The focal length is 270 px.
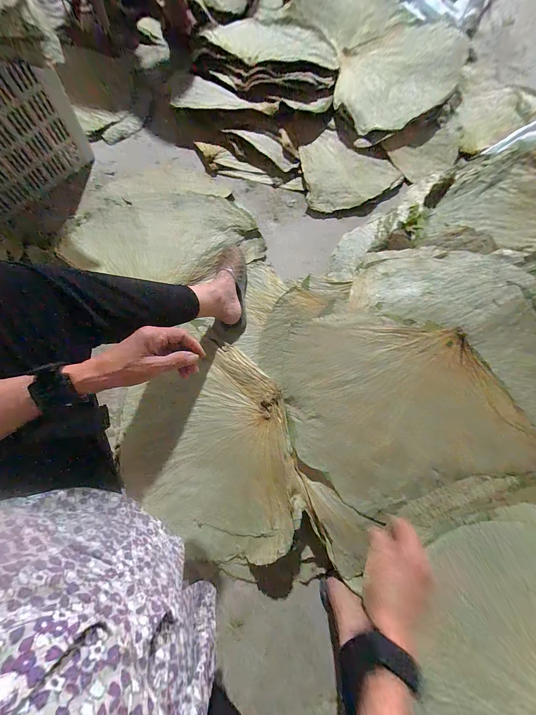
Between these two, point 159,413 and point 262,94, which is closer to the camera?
point 159,413

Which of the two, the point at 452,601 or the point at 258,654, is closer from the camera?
the point at 452,601

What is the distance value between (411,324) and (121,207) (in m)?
0.845

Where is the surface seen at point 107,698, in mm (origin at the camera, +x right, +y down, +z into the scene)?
(-98, 209, 163)

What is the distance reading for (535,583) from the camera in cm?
39.8

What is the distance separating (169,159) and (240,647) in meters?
1.253

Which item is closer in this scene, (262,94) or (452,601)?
(452,601)

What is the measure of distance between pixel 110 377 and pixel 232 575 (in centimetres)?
48.2

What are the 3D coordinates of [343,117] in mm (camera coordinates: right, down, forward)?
(237, -748, 830)

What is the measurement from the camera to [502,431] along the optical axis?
423 mm

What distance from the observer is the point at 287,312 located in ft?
1.981

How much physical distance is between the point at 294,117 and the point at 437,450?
100.4 centimetres

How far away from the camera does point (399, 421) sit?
1.546ft

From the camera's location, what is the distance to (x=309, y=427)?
20.72 inches

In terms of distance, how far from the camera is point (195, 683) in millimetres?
248

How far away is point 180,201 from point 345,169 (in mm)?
514

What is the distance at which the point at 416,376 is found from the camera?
1.550ft

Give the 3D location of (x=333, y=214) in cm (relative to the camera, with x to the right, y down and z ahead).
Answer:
(19.8, -42.8, 79.8)

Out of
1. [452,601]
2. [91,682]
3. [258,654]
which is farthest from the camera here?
[258,654]

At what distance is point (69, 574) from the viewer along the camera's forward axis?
205 mm

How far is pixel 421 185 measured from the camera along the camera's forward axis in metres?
0.719

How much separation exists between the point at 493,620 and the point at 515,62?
177.3 cm

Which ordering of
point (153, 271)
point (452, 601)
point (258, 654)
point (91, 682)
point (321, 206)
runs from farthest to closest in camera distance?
point (321, 206) → point (153, 271) → point (258, 654) → point (452, 601) → point (91, 682)
